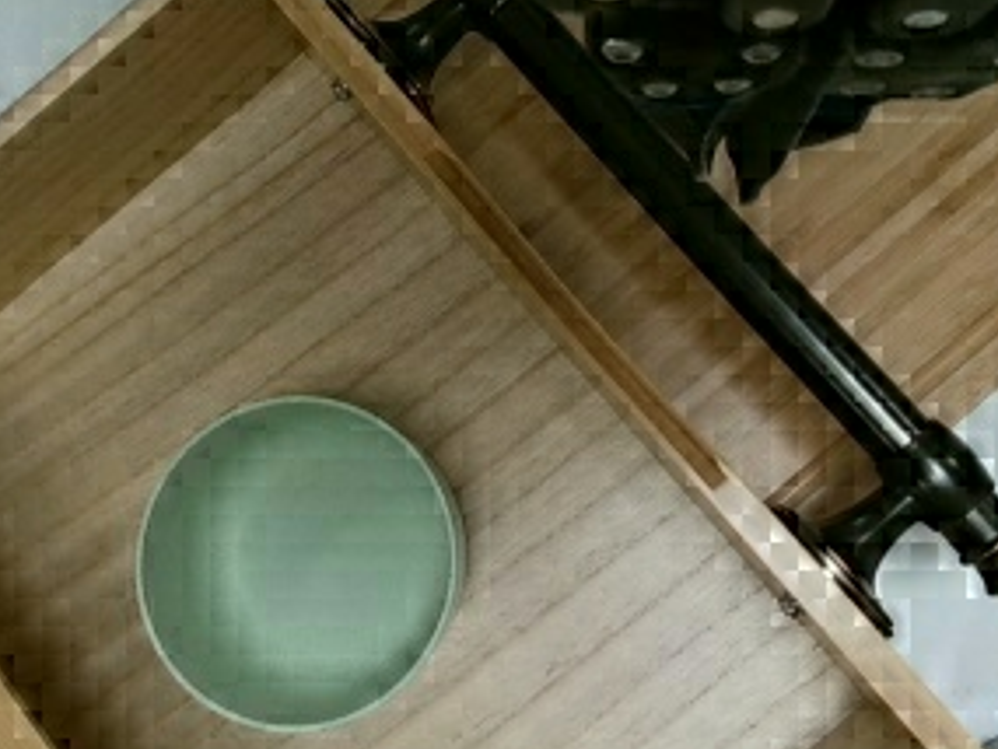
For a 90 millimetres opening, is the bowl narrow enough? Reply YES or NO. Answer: NO.
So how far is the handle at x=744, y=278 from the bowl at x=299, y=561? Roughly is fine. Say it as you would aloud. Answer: Two hundred millimetres.
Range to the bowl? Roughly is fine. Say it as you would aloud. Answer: Four hundred eighteen millimetres.
